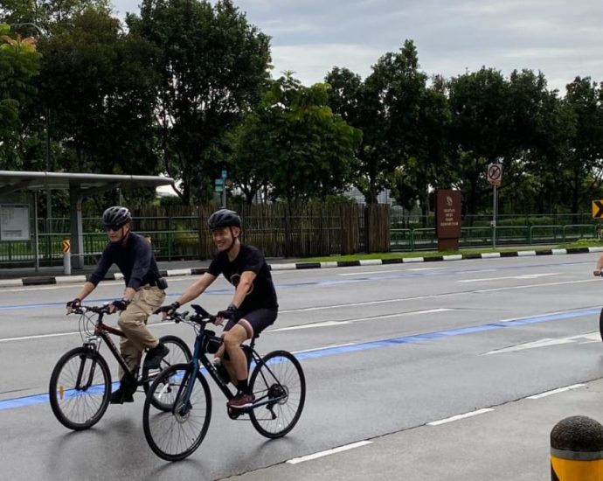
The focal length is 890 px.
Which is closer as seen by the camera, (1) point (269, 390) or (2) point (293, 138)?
(1) point (269, 390)

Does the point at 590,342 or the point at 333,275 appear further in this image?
the point at 333,275

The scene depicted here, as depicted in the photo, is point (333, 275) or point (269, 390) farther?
point (333, 275)

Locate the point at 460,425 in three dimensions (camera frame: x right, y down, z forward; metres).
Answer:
(1.21, 1.41, 6.80)

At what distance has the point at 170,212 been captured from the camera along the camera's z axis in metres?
29.9

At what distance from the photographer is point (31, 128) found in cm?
4284

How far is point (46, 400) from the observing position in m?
7.71

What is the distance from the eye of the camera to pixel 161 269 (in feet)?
84.2

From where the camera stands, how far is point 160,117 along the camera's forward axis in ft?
134

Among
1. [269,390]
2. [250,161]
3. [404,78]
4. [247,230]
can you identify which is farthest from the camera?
[404,78]

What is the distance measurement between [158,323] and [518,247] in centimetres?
2977

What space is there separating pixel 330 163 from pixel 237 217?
28.8m

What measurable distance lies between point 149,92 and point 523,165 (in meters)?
28.3

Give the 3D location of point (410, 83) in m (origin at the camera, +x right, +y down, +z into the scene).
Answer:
(5.55, -8.00, 45.59)

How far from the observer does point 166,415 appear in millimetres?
5707

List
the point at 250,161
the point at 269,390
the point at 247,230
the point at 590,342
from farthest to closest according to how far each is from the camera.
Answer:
the point at 250,161 → the point at 247,230 → the point at 590,342 → the point at 269,390

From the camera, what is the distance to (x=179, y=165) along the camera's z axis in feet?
158

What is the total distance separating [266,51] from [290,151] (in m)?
9.12

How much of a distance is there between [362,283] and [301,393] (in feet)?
46.2

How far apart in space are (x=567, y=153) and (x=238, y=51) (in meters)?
22.9

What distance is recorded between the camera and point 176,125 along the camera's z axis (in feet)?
133

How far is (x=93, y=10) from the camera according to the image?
40469mm

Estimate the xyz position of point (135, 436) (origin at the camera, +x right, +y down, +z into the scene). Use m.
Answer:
(-1.20, 1.42, 6.45)
